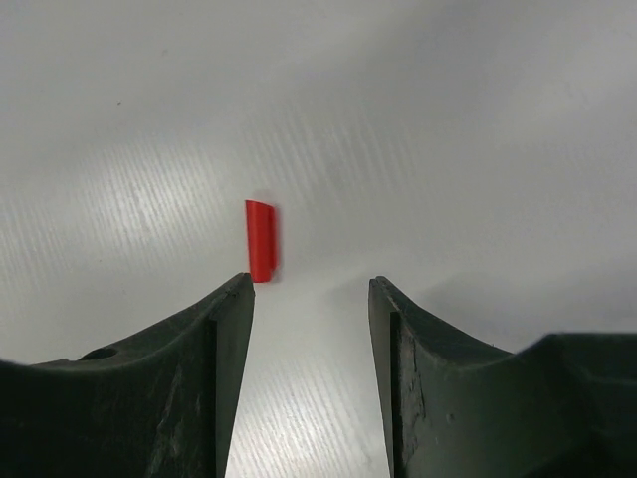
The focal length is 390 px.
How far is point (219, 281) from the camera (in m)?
0.21
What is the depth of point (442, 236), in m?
0.19
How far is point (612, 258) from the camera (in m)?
0.18
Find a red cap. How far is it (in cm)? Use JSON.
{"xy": [261, 241], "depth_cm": 19.7}
